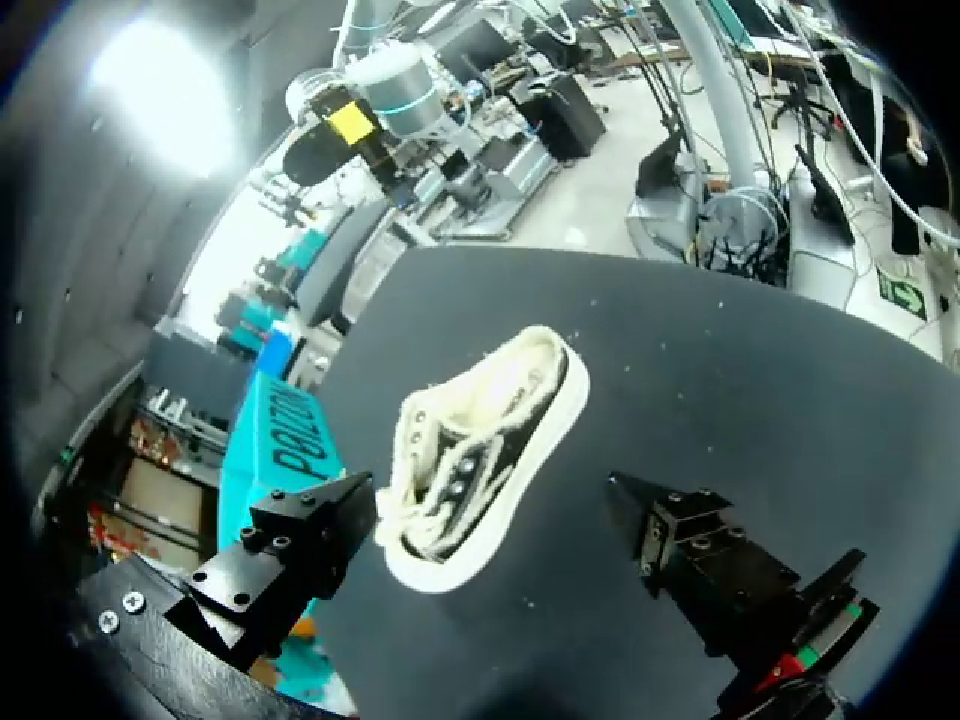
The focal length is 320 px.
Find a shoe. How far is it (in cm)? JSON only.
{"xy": [474, 435], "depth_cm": 19.8}
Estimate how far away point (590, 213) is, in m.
1.423
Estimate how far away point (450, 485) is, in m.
0.199
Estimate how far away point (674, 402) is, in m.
0.208
